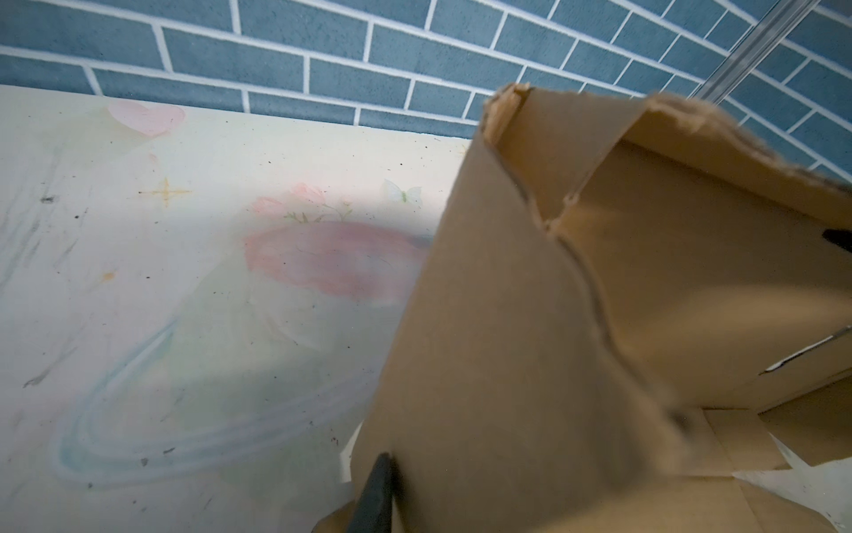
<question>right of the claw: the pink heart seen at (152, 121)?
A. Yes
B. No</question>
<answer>B.</answer>
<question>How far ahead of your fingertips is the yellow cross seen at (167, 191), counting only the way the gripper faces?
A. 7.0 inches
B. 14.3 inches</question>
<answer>A.</answer>
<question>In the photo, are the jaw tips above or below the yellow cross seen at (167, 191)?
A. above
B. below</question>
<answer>B.</answer>
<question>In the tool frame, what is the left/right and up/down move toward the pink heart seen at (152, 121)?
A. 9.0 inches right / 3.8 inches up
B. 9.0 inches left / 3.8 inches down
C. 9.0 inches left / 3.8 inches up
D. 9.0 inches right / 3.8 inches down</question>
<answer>C.</answer>
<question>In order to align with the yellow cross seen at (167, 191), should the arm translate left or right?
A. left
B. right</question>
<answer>A.</answer>
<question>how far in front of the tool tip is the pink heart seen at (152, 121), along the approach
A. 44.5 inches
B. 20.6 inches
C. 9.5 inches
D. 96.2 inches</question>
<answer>C.</answer>
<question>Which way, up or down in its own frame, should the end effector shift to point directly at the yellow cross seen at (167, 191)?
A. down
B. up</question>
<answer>B.</answer>
